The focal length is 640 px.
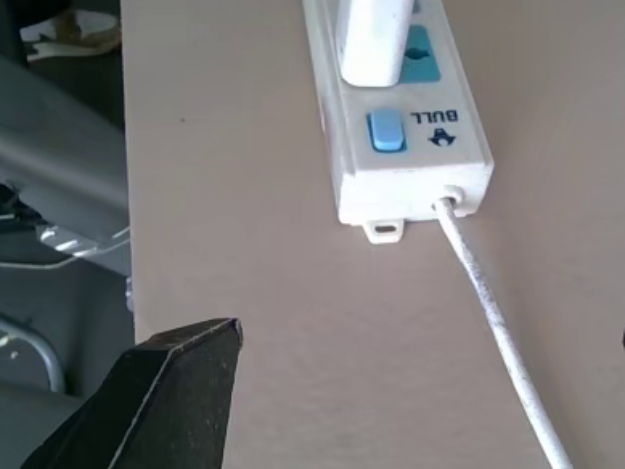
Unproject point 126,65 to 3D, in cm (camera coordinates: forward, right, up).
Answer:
(30.0, -8.2, 7.5)

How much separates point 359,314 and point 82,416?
177 millimetres

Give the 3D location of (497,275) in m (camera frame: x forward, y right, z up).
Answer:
(0.252, 0.075, -0.017)

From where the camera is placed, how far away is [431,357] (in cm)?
23.1

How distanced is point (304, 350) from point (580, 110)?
185 millimetres

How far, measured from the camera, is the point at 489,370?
228mm

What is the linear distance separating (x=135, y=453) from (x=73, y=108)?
1.718ft

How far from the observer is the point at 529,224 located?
0.876 feet

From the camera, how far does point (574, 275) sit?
0.833ft

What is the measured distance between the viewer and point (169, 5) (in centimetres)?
33.1

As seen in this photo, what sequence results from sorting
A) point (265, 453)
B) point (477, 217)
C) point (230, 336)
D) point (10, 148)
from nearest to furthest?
1. point (230, 336)
2. point (265, 453)
3. point (477, 217)
4. point (10, 148)

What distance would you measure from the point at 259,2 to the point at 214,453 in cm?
28.6

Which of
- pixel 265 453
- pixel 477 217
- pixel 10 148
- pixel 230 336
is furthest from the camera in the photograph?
pixel 10 148

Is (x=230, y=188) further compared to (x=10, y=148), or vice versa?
(x=10, y=148)

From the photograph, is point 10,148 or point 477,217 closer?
point 477,217

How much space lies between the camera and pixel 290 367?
0.228 metres

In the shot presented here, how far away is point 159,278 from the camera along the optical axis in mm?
246

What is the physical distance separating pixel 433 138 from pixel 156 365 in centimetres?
18.4

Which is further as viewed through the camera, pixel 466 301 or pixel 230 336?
pixel 466 301

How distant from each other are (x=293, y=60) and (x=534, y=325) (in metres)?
0.169

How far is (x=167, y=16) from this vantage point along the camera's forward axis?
0.327 metres

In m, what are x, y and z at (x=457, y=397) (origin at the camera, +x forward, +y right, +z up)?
(0.222, 0.052, -0.059)

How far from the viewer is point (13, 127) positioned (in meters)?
0.487
